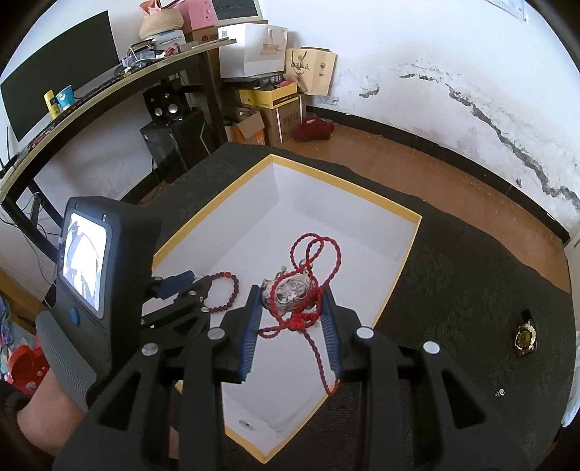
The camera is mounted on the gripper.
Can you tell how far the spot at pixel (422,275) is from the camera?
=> 30.3 centimeters
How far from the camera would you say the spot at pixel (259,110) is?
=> 112.6 centimeters
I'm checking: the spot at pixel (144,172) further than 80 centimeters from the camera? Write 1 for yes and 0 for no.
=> 1
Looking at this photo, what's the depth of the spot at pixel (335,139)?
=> 136.6 centimeters
